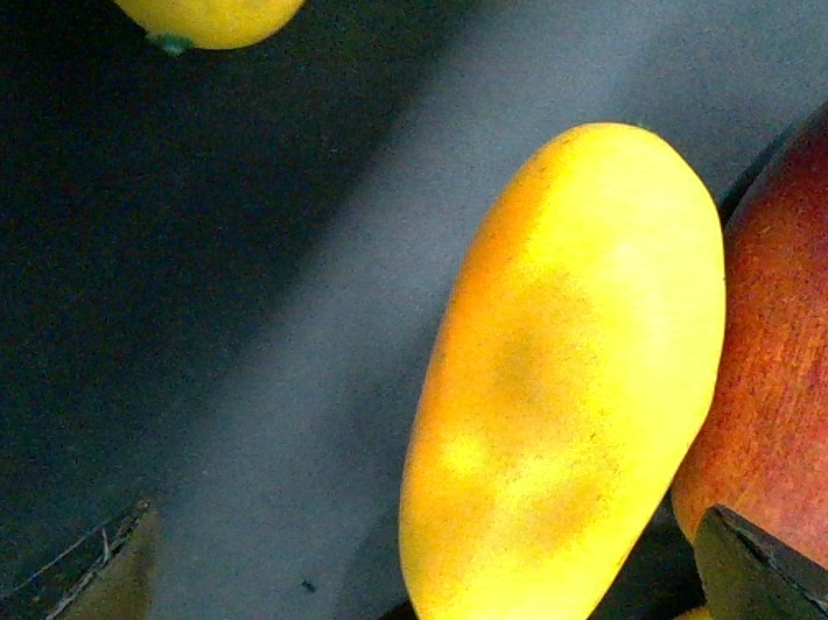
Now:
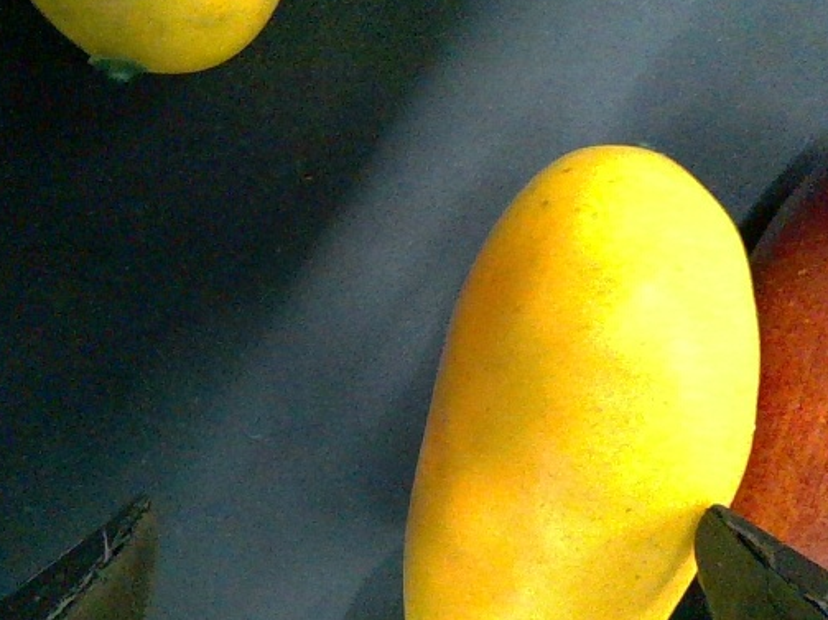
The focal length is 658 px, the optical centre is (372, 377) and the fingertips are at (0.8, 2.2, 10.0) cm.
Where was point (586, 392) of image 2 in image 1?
[564, 332]
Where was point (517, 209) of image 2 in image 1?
[516, 178]
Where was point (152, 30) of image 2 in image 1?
[202, 8]
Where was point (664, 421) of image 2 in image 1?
[632, 358]
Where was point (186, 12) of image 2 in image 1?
out of view
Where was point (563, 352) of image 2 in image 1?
[546, 298]
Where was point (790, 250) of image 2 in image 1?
[757, 213]
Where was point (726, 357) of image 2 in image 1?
[693, 304]
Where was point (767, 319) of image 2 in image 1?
[735, 275]
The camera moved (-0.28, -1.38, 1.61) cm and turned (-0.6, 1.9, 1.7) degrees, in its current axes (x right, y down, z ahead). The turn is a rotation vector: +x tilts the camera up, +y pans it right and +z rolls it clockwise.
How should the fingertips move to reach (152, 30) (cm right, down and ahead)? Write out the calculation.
Same point in image 1: (202, 8)
Lens distortion: small
Without the rotation = (202, 8) rotated by (0.6, -1.9, -1.7) degrees = (166, 1)
Disparity in y = 1 − 30 = -29 px
Pixels from centre = 1 − 377 = -376 px
Depth = (focal length × move down − pixels from centre × move ahead) / disparity = (658 × (-1.38) − (-376) × 1.61) / (-29) = (-908.04 − (-605.36)) / (-29) = -302.68 / (-29) = 10.4 cm
Right of the camera = (x − centre x) × depth / focal length = (152 − 372) × 10.4 / 658 = -3.5 cm
Down from the camera = (y − centre y) × depth / focal length = (30 − 377) × 10.4 / 658 = -5.5 cm
Offset = (right, down, depth) − fingertips = (-3.5, -5.5, 10.4) − (0.8, 2.2, 10.0) = (-4.3, -7.7, 0.4) cm
Between the fingers? no
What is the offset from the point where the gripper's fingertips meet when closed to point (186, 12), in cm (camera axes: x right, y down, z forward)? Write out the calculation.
Same point in image 1: out of view, so can't triangulate
Depth by eye ≈ 10.8 cm
Right of the camera = (x − centre x) × depth / focal length = (186 − 372) × 10.8 / 658 = -3.1 cm
Down from the camera = (y − centre y) × depth / focal length = (12 − 377) × 10.8 / 658 = -6.0 cm
Offset = (right, down, depth) − fingertips = (-3.1, -6.0, 10.8) − (0.8, 2.2, 10.0) = (-3.9, -8.2, 0.8) cm
Between the fingers? no
